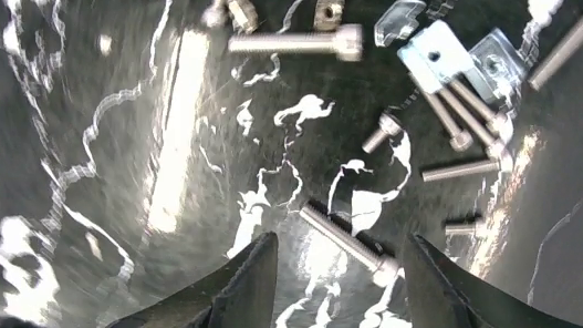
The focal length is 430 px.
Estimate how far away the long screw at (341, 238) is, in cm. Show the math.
True size ~ 4.9 cm
Endpoints: (299, 211), (392, 271)
Apparent size = sqrt((392 - 299)**2 + (271 - 211)**2) = 111 px
Depth = focal length * true size / apparent size = 430 * 4.9 / 111 = 19.0 cm
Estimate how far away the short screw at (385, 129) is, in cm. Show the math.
True size ~ 1.6 cm
Endpoints: (373, 150), (394, 117)
Apparent size = sqrt((394 - 373)**2 + (150 - 117)**2) = 39 px
Depth = focal length * true size / apparent size = 430 * 1.6 / 39 = 17.6 cm
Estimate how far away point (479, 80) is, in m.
0.158
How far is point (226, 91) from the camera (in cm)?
17.1
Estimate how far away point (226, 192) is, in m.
0.184
